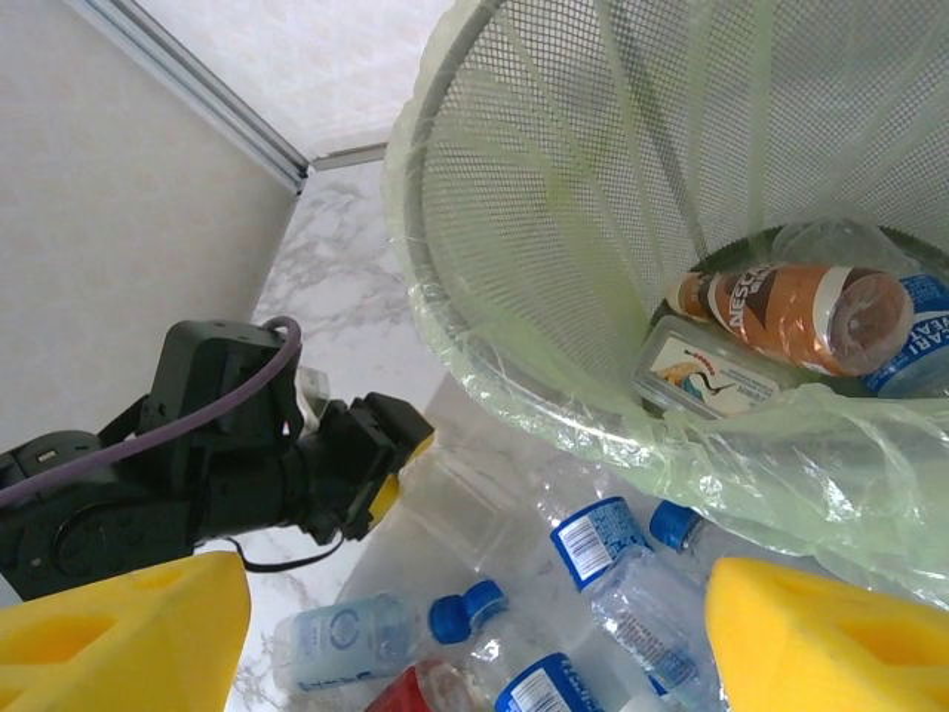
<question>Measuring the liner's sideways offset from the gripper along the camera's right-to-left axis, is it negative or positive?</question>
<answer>negative</answer>
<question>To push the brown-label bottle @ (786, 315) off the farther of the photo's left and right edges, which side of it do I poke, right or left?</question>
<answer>right</answer>
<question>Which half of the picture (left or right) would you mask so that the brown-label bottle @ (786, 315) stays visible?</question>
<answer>left</answer>
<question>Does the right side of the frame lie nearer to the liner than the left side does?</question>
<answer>yes</answer>
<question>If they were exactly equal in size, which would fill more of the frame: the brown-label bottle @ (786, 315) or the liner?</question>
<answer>the liner</answer>
